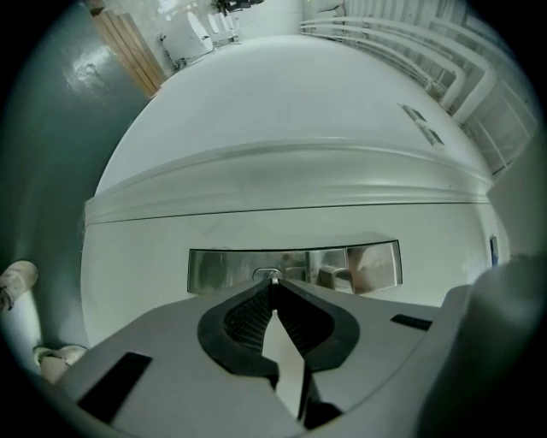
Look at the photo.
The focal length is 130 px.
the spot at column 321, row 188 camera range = 182 millimeters.
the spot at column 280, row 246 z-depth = 169 millimeters.
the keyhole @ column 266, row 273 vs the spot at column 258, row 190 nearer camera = The keyhole @ column 266, row 273.
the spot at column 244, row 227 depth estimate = 184 millimeters.
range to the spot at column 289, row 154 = 187 millimeters.
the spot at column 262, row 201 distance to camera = 190 millimeters.
